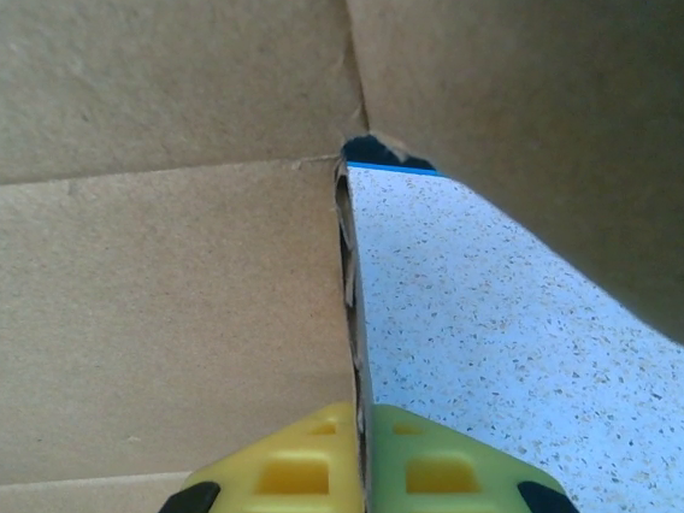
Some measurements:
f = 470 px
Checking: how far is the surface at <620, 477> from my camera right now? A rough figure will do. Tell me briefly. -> I'd estimate 217 mm.
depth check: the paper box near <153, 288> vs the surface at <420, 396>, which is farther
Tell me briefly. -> I think the surface at <420, 396>.
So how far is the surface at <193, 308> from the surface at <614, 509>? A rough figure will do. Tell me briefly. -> Estimated: 216 mm.
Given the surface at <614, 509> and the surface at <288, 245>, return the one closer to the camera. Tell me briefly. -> It's the surface at <288, 245>.
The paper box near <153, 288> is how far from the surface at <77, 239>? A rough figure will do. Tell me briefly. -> 17 mm or so.
